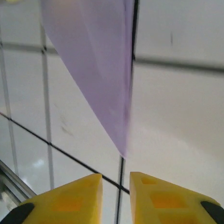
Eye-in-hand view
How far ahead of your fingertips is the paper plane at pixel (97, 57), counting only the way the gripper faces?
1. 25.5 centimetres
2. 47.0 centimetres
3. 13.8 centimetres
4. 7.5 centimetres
4

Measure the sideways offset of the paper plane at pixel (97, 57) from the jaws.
left: 1.3 centimetres

